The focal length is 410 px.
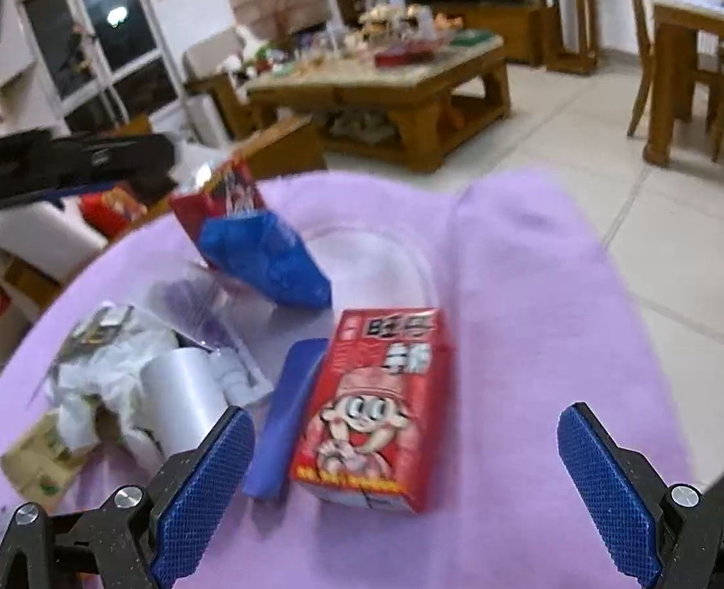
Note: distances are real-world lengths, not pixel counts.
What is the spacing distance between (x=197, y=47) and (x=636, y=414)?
3.743 m

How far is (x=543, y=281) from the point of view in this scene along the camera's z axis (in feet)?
0.758

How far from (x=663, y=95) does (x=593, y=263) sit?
1.639 m

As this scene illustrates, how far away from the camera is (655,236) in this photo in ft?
3.757

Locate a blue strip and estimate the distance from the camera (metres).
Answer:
(288, 411), 0.207 metres

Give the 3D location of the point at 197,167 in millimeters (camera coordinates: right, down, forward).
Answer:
(-691, -525, 1541)

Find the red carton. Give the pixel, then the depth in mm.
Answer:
(377,408), 166 mm

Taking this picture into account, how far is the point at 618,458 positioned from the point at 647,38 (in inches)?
81.58

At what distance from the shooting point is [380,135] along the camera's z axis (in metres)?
1.887

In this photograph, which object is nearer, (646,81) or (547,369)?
(547,369)

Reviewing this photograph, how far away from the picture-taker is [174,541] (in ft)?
0.219

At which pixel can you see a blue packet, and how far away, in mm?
[268, 259], 234 mm

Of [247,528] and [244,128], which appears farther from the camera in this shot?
[244,128]

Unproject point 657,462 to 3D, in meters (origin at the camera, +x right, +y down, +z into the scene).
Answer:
(0.134, 0.077, 0.140)

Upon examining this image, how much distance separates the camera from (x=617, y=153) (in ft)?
5.020

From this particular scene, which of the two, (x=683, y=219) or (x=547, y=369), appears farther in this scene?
(x=683, y=219)

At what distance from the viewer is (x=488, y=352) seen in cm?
21.5

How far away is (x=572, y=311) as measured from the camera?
21.2cm

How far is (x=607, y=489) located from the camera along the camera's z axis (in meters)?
0.074

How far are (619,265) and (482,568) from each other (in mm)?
1257
